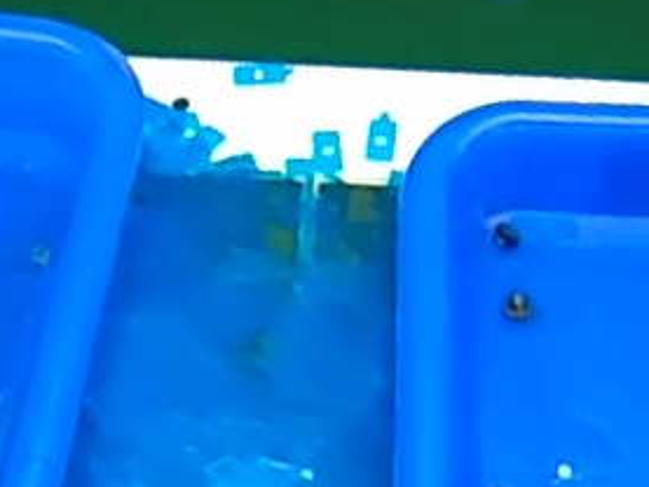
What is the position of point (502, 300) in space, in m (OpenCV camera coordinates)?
(0.045, 0.014, 0.331)

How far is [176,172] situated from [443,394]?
0.109 metres

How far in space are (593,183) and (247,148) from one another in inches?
3.77

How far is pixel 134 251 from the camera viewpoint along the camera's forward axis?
35.3cm

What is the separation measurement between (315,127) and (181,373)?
0.275ft

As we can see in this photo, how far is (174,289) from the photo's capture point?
1.139 feet

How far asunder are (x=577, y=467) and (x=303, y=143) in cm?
12.1

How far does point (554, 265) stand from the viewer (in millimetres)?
338

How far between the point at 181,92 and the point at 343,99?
0.045 m

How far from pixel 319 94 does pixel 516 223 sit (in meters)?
0.073

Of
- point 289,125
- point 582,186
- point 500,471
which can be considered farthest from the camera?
point 289,125

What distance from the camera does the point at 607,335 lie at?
0.328 m

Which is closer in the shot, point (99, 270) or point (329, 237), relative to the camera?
point (99, 270)

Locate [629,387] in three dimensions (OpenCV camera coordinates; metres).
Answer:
(0.075, 0.035, 0.320)

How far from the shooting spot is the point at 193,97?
14.97 inches

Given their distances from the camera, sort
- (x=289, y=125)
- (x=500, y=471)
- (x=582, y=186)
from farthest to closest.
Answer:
(x=289, y=125) > (x=582, y=186) > (x=500, y=471)

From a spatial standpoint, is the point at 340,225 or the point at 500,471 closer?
the point at 500,471

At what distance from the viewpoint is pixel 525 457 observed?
1.015ft

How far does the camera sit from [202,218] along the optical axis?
14.12 inches

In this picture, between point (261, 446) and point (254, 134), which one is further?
point (254, 134)

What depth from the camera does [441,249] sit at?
1.039 feet

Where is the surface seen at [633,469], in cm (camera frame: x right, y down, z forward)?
(7.3, 5.4, 30.8)

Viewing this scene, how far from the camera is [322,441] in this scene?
32.0 cm
